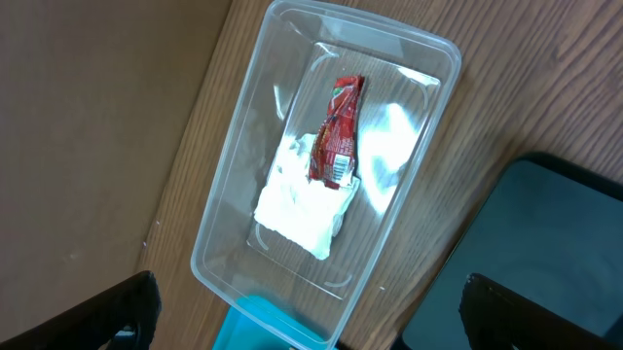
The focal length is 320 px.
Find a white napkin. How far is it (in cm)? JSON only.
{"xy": [302, 208], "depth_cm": 40.3}
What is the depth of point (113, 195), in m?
0.425
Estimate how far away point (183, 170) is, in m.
0.486
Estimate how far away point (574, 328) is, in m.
0.062
